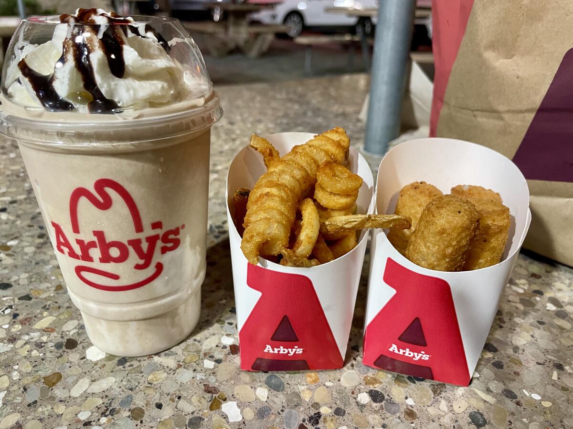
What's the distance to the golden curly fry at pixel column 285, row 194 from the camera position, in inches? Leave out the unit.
10.8
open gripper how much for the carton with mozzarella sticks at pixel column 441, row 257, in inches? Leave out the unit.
2.9
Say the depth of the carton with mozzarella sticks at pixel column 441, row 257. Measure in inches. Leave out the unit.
11.0
